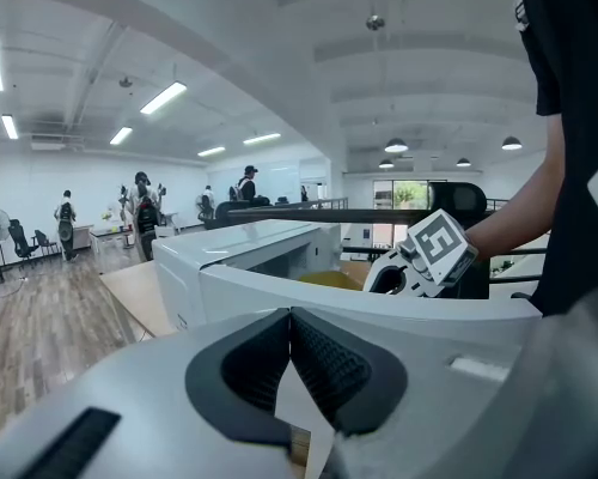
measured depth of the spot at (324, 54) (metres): 1.906
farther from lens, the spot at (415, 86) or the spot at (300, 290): spot at (415, 86)
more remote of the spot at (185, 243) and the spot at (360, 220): spot at (360, 220)
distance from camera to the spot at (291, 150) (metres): 4.818
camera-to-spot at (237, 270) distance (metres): 0.239
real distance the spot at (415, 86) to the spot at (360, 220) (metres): 3.703
